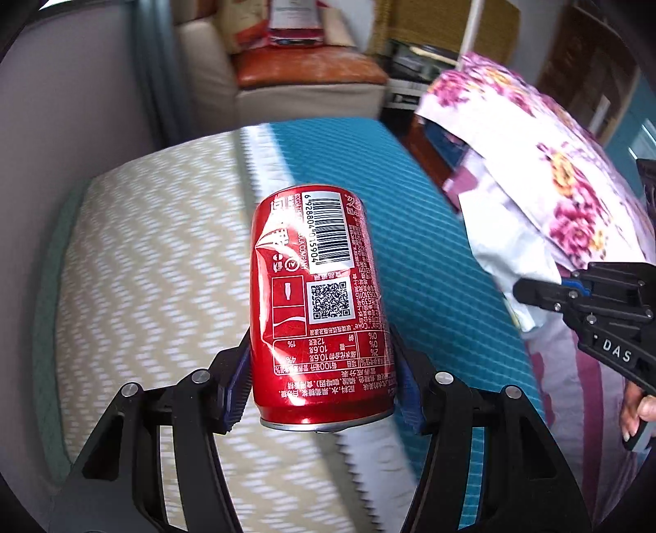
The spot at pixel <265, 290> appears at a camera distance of 9cm.
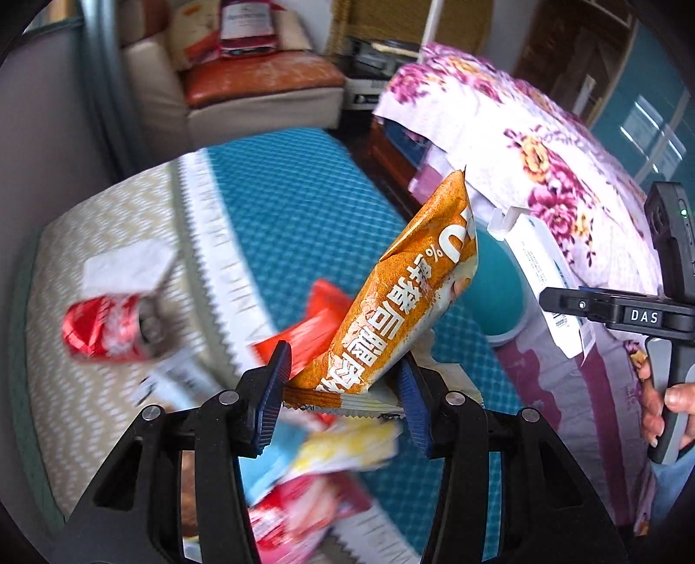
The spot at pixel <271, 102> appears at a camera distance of 83cm.
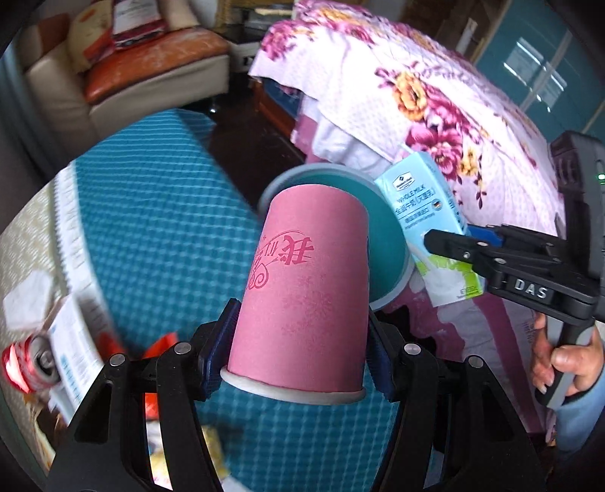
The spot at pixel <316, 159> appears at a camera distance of 52cm.
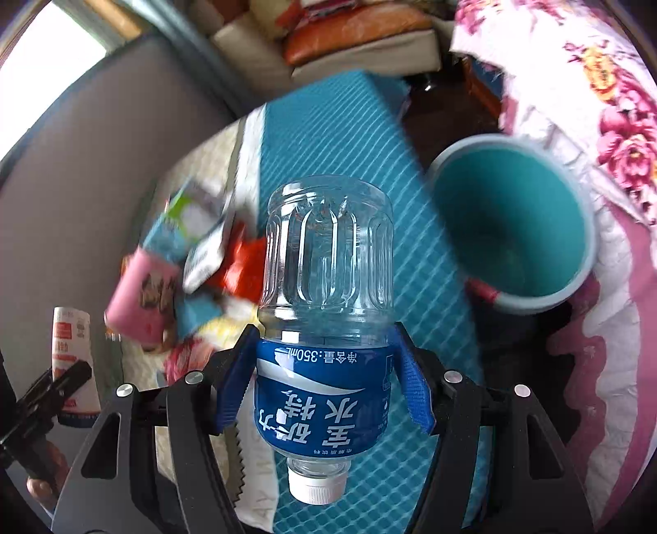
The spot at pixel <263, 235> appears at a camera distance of 28cm.
